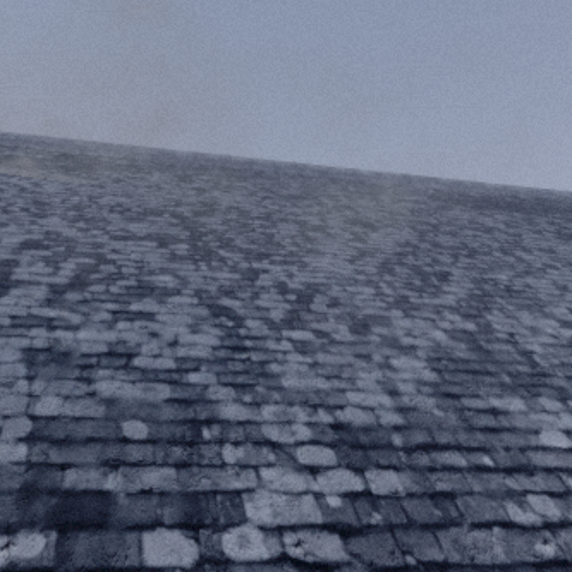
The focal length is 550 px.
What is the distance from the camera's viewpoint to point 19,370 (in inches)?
181

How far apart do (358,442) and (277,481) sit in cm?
90

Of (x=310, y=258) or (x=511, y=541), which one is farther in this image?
(x=310, y=258)

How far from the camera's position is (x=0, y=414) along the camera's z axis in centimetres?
416

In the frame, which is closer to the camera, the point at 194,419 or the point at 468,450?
the point at 194,419

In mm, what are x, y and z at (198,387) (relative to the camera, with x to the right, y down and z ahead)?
(-819, 899, 5006)

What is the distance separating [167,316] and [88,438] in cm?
181

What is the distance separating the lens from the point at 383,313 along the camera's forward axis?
689cm

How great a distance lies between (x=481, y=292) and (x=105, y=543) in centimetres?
599

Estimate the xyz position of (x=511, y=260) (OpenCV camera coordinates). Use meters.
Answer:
(3.41, -0.46, 9.20)

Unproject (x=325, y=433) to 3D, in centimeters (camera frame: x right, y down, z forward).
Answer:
(29, 124, 494)

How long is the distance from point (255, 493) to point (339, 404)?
4.47 ft

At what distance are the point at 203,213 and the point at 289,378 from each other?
12.9 ft

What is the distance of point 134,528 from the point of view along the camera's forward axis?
147 inches

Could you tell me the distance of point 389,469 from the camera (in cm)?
479

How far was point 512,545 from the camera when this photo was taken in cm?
449

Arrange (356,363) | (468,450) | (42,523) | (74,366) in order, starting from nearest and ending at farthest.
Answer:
1. (42,523)
2. (74,366)
3. (468,450)
4. (356,363)

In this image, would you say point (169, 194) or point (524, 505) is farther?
point (169, 194)

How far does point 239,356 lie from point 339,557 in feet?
6.77

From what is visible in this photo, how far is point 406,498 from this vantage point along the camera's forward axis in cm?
458

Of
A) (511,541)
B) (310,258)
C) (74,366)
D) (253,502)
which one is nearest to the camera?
(253,502)

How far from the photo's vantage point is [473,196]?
1208 cm

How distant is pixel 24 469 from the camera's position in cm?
384
